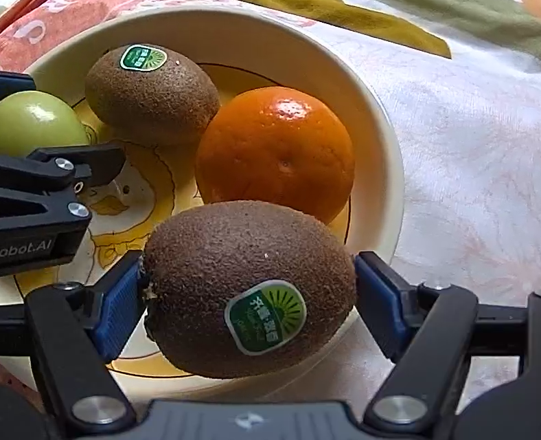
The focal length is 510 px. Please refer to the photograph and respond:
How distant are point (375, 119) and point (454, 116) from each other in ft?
0.216

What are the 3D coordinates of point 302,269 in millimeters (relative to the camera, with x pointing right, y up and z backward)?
(8, -12, -121)

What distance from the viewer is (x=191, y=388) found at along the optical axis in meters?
0.157

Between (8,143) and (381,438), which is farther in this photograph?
(8,143)

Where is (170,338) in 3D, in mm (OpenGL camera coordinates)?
(-24, -29, -120)

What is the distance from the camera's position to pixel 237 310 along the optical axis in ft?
0.377

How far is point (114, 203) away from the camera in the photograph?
23.2cm

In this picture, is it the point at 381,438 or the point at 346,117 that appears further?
the point at 346,117

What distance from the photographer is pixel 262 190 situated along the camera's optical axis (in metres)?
0.184

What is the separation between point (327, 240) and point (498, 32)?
0.481m

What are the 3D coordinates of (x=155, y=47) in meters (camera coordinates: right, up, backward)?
(-0.053, 0.079, -0.224)

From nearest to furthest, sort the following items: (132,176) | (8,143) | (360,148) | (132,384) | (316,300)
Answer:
(316,300)
(132,384)
(8,143)
(360,148)
(132,176)

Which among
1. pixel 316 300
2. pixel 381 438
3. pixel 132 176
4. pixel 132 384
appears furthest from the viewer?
pixel 132 176

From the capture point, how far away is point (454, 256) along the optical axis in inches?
8.56

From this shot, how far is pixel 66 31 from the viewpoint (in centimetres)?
29.3

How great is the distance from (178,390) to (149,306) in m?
0.048

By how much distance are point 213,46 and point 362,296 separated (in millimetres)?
174

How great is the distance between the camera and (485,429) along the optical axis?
2.19 inches

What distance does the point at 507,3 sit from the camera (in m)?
0.502

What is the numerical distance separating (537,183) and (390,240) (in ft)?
0.329

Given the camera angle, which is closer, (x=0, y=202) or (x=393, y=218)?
(x=0, y=202)

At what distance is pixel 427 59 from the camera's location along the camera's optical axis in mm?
281

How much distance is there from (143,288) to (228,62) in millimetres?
166
